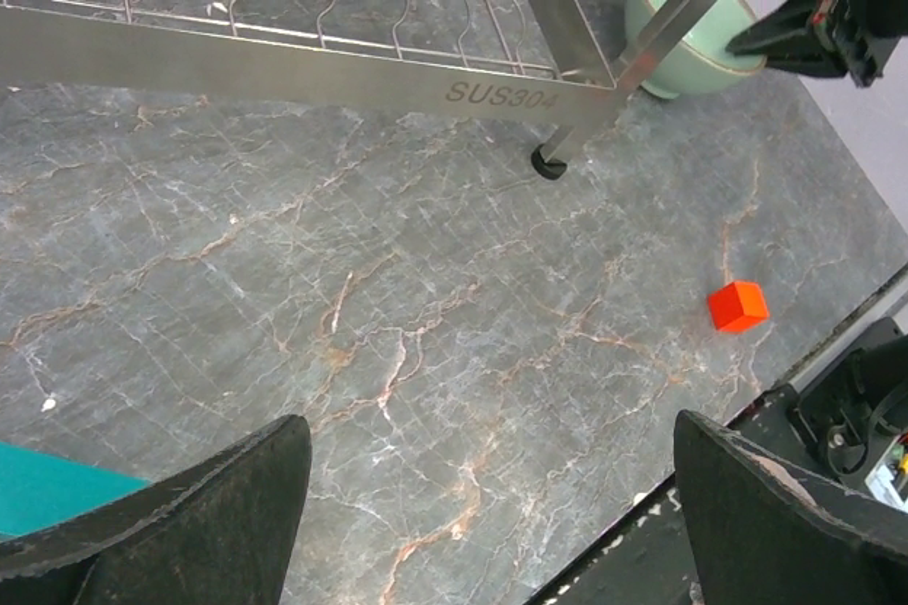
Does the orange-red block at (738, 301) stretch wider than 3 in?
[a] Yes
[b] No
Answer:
[b]
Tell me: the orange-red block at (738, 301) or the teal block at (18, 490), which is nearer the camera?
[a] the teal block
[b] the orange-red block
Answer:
[a]
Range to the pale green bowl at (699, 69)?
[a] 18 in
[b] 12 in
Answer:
[a]
